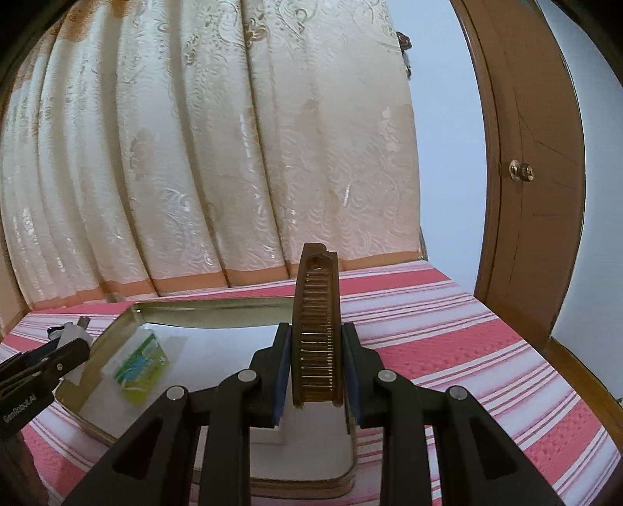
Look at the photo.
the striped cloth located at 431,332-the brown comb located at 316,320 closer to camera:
The brown comb
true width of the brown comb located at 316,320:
2.4 centimeters
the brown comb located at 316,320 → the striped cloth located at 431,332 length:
20.4 centimeters
